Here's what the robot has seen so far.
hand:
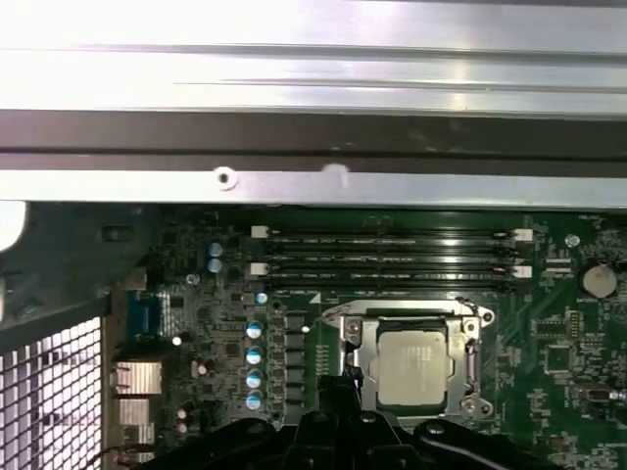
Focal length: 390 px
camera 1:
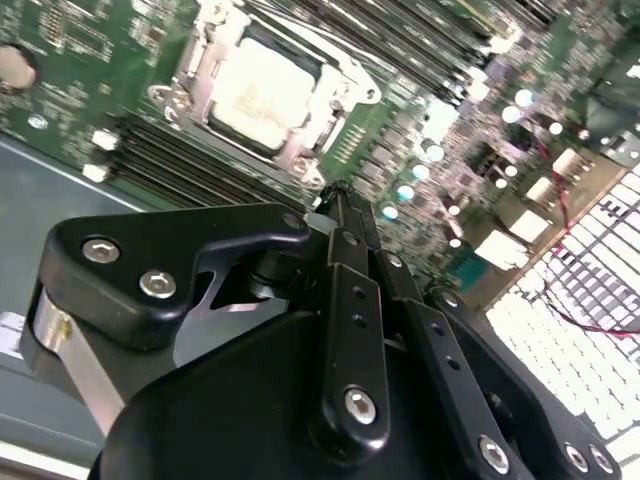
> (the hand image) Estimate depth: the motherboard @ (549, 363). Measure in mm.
Estimated at 237 mm.
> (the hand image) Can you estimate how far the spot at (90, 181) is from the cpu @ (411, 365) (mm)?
My estimate is 199 mm.
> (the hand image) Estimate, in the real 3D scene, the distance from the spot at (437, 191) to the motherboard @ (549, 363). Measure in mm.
Around 214 mm, point to point.
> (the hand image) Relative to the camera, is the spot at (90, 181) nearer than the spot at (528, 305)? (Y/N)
Y.
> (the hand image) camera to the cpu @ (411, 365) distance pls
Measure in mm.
About 226 mm from the camera.
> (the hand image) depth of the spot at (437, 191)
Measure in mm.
It's about 82 mm away.
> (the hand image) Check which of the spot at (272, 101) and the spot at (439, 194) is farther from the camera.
That would be the spot at (272, 101).
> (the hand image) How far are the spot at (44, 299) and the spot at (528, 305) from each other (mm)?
~247 mm
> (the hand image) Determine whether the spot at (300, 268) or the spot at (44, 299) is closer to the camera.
The closer one is the spot at (44, 299).
